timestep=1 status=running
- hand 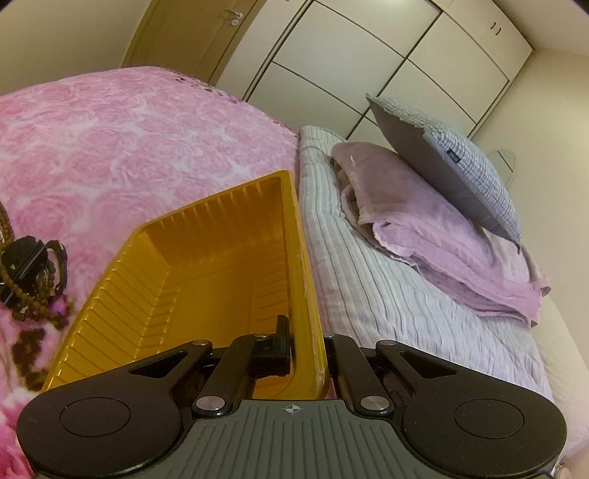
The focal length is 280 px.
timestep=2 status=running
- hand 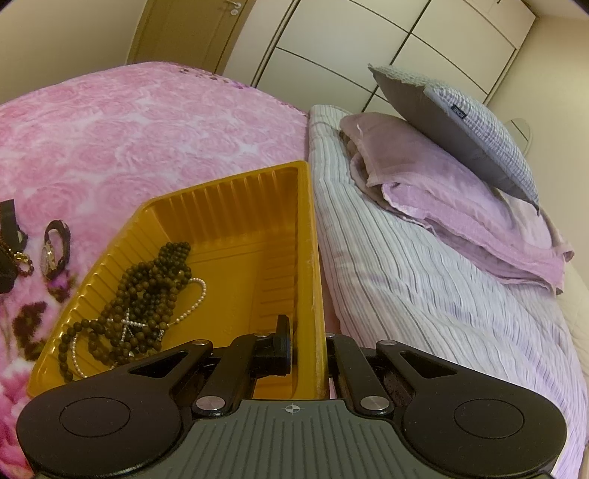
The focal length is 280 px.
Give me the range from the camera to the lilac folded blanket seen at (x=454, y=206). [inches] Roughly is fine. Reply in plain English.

17in.

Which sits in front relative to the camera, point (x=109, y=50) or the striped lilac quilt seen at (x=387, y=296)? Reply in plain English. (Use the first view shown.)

The striped lilac quilt seen at (x=387, y=296), I think.

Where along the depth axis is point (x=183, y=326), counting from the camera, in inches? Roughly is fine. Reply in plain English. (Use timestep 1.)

About 8in from the camera.

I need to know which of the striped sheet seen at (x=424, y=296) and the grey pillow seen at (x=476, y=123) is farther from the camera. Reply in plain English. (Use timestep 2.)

The grey pillow.

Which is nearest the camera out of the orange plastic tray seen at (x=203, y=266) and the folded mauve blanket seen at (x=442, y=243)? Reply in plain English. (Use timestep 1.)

The orange plastic tray is in front.

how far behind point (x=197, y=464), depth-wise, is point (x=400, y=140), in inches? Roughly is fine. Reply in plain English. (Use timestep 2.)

19in farther.

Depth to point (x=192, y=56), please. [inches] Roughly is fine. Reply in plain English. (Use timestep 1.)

The depth is 70in.

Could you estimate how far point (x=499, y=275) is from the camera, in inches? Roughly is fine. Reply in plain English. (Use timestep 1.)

The camera is 22in from point (x=499, y=275).

